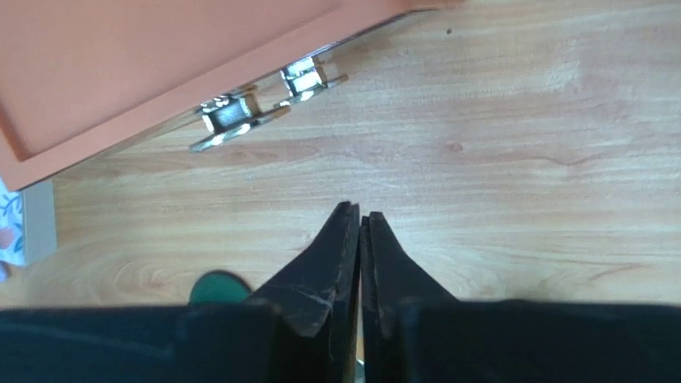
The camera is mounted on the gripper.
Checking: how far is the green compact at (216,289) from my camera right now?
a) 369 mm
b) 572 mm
a
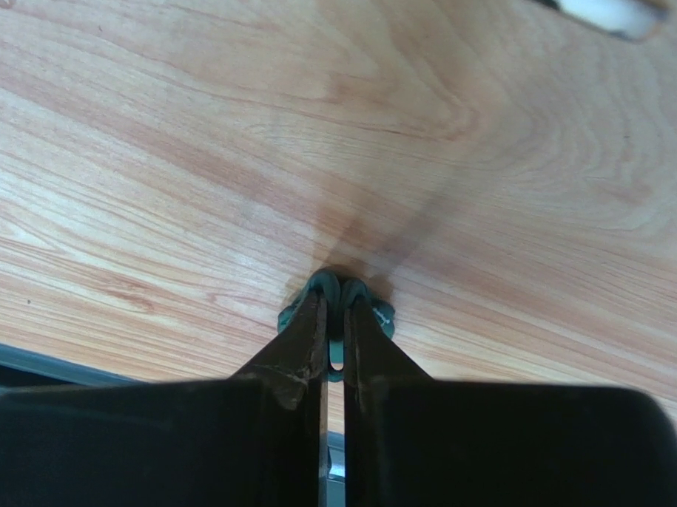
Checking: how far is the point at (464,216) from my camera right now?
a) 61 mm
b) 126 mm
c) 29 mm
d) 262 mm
b
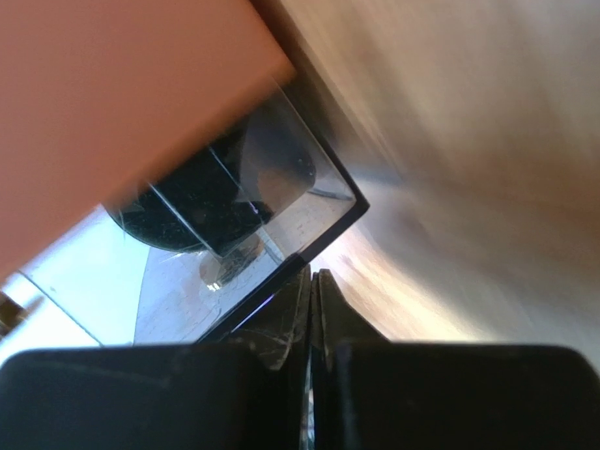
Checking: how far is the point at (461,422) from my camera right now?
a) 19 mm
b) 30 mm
b
